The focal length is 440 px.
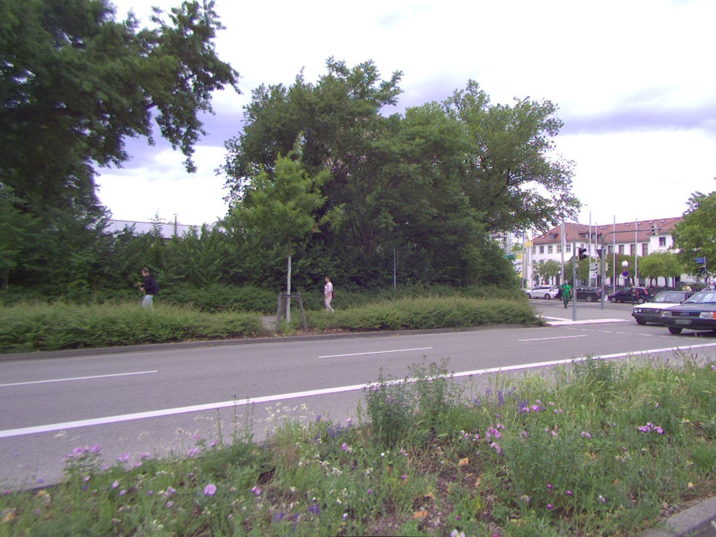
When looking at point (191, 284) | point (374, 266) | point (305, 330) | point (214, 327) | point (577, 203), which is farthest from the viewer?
point (577, 203)

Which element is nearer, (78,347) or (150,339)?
(78,347)

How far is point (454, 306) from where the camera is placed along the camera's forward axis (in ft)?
50.5

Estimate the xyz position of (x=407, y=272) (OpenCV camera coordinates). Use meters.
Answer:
(2.73, 0.20, 24.11)

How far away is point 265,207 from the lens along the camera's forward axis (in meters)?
12.6

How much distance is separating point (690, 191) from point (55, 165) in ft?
169

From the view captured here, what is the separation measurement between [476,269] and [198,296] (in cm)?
1641

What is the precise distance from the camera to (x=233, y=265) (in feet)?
61.6

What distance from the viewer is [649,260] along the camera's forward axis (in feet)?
191

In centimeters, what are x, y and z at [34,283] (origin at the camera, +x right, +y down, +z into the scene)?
(-1119, 49, 1588)

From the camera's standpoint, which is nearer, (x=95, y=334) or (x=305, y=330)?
(x=95, y=334)

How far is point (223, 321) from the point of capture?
39.0ft

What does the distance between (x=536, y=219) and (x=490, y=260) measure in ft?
26.8

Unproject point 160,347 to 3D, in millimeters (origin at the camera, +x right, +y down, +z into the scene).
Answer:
(-4585, 1775, 10507)

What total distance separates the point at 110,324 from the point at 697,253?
47.5 metres

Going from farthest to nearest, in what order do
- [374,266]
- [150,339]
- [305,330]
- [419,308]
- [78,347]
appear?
[374,266] → [419,308] → [305,330] → [150,339] → [78,347]

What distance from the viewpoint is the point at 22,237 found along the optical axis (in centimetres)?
1600

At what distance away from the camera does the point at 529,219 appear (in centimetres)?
3926

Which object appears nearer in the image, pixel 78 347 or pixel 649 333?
pixel 78 347

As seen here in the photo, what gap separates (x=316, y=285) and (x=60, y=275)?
9873 millimetres

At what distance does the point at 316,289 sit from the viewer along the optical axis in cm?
2088

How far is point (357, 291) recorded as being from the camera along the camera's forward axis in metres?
21.2

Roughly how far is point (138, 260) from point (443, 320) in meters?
11.7
